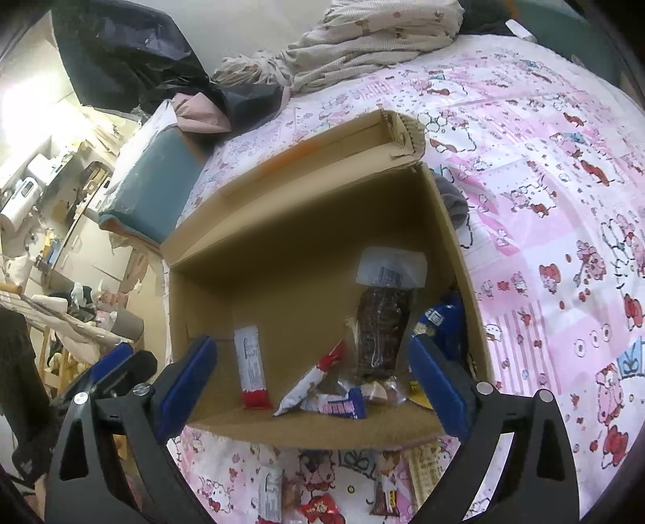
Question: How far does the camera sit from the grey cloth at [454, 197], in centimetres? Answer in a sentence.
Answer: The depth is 23.9 centimetres.

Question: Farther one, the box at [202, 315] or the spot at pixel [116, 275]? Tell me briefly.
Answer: Farther: the spot at pixel [116, 275]

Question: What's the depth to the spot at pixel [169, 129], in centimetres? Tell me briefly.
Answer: Roughly 65.2 centimetres.

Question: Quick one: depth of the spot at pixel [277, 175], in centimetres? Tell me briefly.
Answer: Approximately 35.5 centimetres.

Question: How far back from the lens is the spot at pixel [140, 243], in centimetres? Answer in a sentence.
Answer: The camera is 50.2 centimetres from the spot at pixel [140, 243].

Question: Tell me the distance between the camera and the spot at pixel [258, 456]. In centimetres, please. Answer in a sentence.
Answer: It's roughly 23.9 centimetres from the lens.

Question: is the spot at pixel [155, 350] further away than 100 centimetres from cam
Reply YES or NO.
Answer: YES

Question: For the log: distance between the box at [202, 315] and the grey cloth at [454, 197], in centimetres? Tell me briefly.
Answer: Best guess: 32.7 centimetres.

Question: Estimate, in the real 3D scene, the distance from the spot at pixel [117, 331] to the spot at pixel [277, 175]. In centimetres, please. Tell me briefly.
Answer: Best guess: 164.8 centimetres.

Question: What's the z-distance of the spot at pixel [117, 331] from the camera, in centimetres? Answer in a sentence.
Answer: The depth is 125.3 centimetres.

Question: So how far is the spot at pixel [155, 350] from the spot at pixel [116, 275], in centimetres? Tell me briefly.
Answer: Looks like 137.2 centimetres.

